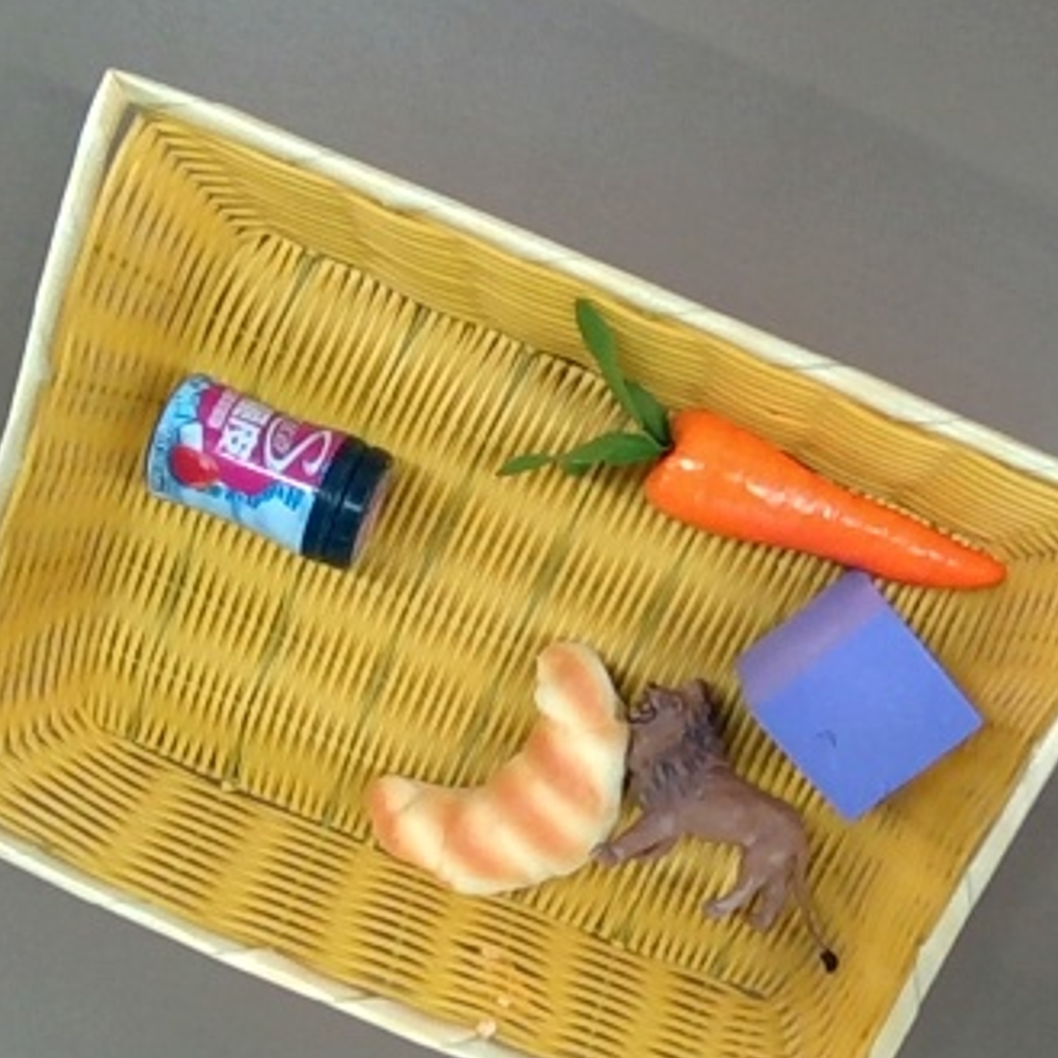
(1) Depth estimate for the yellow basket, please.
Solution: Approx. 18.7 inches.
(2) Would the yellow basket go between two walls 20 inches apart?
Solution: Yes.
